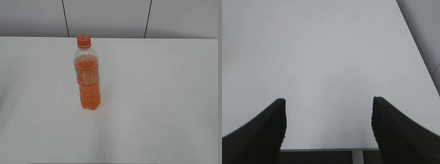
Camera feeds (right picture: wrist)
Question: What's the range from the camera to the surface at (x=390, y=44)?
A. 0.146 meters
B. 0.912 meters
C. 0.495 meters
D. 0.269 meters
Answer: C. 0.495 meters

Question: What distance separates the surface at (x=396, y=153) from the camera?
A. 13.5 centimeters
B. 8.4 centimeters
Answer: B. 8.4 centimeters

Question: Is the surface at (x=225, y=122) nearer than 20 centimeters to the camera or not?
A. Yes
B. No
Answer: B. No

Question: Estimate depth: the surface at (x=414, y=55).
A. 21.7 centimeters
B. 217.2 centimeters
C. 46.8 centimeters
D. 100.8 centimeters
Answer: C. 46.8 centimeters

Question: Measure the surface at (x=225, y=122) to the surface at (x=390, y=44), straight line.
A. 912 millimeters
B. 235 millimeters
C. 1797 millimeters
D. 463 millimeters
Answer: D. 463 millimeters

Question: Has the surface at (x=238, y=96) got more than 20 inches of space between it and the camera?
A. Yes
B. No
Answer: B. No

